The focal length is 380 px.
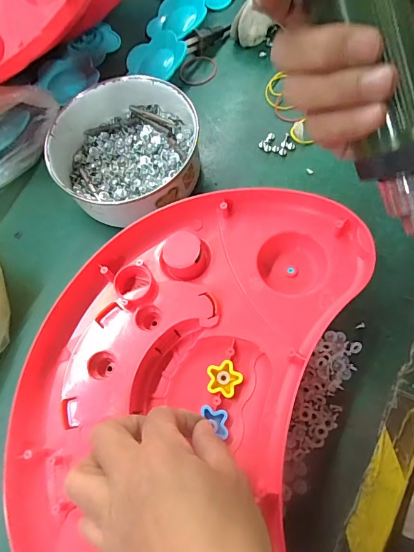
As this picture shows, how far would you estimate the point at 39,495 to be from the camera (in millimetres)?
266

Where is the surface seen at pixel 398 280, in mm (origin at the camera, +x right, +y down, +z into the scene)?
(165, 4, 332)

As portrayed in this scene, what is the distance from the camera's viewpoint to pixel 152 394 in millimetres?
305

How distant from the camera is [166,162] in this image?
0.38m

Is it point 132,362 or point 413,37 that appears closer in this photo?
point 413,37

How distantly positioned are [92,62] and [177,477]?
1.475ft

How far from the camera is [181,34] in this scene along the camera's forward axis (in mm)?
459

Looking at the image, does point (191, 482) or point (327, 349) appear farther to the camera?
point (327, 349)

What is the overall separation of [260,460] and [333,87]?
22.8 cm

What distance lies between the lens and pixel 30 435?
0.912 feet

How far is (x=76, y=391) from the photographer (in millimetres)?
293

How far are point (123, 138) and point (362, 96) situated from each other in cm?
28.6

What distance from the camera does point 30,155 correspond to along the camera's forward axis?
405 millimetres

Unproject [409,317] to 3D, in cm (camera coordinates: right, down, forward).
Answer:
(16.7, 3.4, 31.8)

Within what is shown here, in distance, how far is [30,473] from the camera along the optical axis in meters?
0.27

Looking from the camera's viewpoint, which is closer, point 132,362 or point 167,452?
point 167,452

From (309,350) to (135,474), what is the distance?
147 millimetres

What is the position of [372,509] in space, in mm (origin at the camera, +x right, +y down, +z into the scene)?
(117, 164, 270)

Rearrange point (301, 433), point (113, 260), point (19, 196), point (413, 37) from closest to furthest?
point (413, 37) < point (301, 433) < point (113, 260) < point (19, 196)

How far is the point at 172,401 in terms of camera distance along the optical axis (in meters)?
0.29

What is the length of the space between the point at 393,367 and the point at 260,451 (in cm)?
12.8

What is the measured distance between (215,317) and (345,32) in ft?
0.65

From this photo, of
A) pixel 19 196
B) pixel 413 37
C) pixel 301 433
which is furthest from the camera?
pixel 19 196
